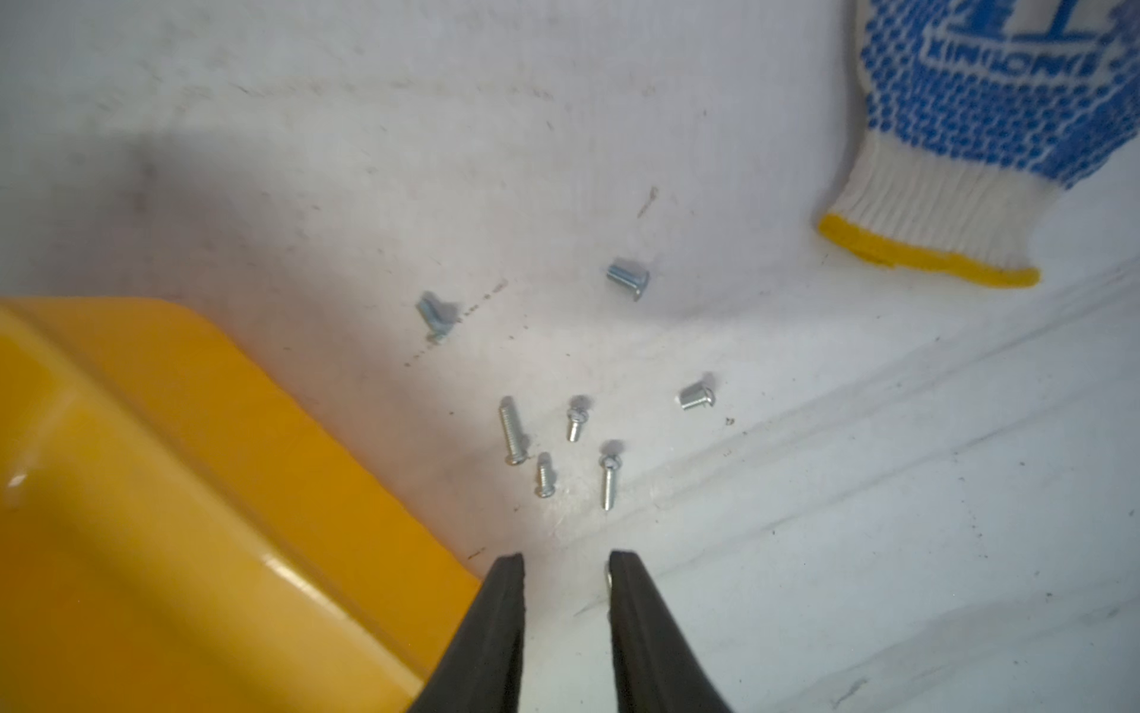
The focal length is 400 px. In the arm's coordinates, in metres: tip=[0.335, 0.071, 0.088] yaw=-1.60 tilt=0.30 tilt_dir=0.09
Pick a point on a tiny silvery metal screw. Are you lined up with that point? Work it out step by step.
Tiny silvery metal screw: at (516, 449)
Going straight down, the gripper lands at: (572, 443)
Error right in the image ~ -0.024 m
Error up in the image ~ -0.002 m
Image right, in the arm's axes = (cos(yaw), sin(yaw)) = (cos(-1.60), sin(-1.60)) = (-0.029, -1.000)
Image up, in the arm's axes = (-sin(yaw), cos(yaw)) = (1.000, -0.029)
Move = error right * image right + error up * image up = -0.024 * (-0.029, -1.000) + (-0.002) * (1.000, -0.029) = (-0.001, 0.024) m
Target = tip + move = (0.335, 0.071) + (-0.001, 0.024) = (0.334, 0.095) m
Length of the move = sqrt((-0.001)**2 + 0.024**2) = 0.024 m
Lined up (within 0.02 m)? 0.024 >= 0.02, so no
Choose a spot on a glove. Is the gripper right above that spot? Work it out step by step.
Glove: at (1003, 85)
Going straight down, the gripper lands at: (572, 443)
Error right in the image ~ 0.142 m
Error up in the image ~ 0.126 m
Image right, in the arm's axes = (cos(yaw), sin(yaw)) = (cos(-1.60), sin(-1.60)) = (-0.029, -1.000)
Image up, in the arm's axes = (-sin(yaw), cos(yaw)) = (1.000, -0.029)
Move = error right * image right + error up * image up = 0.142 * (-0.029, -1.000) + 0.126 * (1.000, -0.029) = (0.122, -0.146) m
Target = tip + move = (0.335, 0.071) + (0.122, -0.146) = (0.457, -0.075) m
Length of the move = sqrt(0.122**2 + (-0.146)**2) = 0.190 m
Lined up (within 0.02 m)? 0.190 >= 0.02, so no
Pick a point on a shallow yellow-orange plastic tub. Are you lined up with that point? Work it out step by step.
Shallow yellow-orange plastic tub: at (219, 573)
Going straight down, the gripper lands at: (572, 443)
Error right in the image ~ -0.165 m
Error up in the image ~ -0.062 m
Image right, in the arm's axes = (cos(yaw), sin(yaw)) = (cos(-1.60), sin(-1.60)) = (-0.029, -1.000)
Image up, in the arm's axes = (-sin(yaw), cos(yaw)) = (1.000, -0.029)
Move = error right * image right + error up * image up = -0.165 * (-0.029, -1.000) + (-0.062) * (1.000, -0.029) = (-0.057, 0.167) m
Target = tip + move = (0.335, 0.071) + (-0.057, 0.167) = (0.278, 0.238) m
Length of the move = sqrt((-0.057)**2 + 0.167**2) = 0.176 m
Lined up (within 0.02 m)? 0.176 >= 0.02, so no
